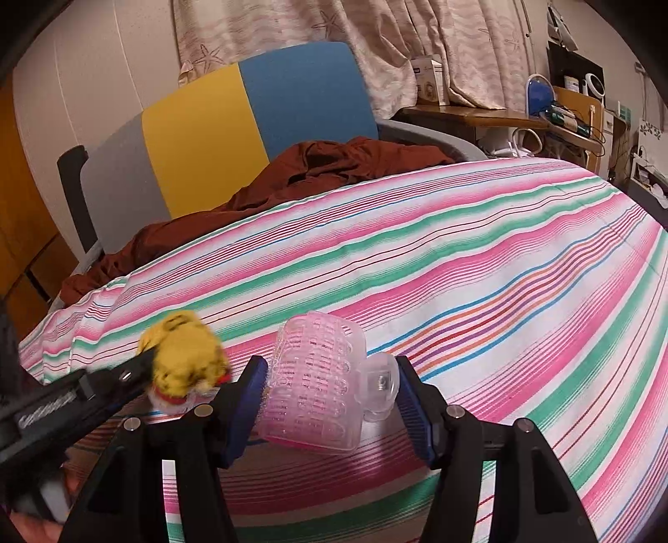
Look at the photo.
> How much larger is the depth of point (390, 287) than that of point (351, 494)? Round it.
Point (390, 287) sits deeper in the scene than point (351, 494), by 9 centimeters.
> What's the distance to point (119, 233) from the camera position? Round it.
Seen from the camera, point (119, 233) lies at a depth of 71 centimeters.
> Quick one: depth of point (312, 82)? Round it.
Relative to the camera, point (312, 82) sits at a depth of 61 centimeters.
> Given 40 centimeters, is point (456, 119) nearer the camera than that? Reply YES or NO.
NO.
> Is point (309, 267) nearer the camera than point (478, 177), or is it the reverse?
From the camera's viewpoint, the closer of point (309, 267) and point (478, 177) is point (309, 267).
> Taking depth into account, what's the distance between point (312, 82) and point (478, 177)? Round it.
distance from point (312, 82) to point (478, 177) is roughly 66 centimeters
